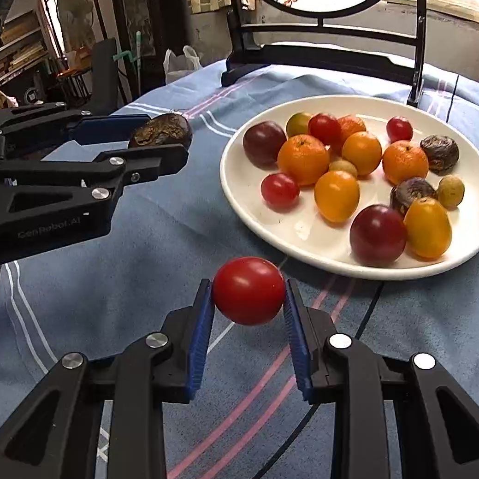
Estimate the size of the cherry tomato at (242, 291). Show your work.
Actual size ~ 3.0 cm
Edges: (212, 291), (285, 291)
Size in the image = 285 - 212 = 73 px
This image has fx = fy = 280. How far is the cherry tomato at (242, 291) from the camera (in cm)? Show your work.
Distance = focal length * actual size / size in the image = 280 * 3.0 / 73 = 11.5 cm
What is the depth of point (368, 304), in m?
0.17
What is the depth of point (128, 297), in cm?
19.3
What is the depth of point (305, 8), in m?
0.37
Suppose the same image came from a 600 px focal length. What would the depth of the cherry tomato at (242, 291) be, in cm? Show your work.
Distance = focal length * actual size / size in the image = 600 * 3.0 / 73 = 24.7 cm
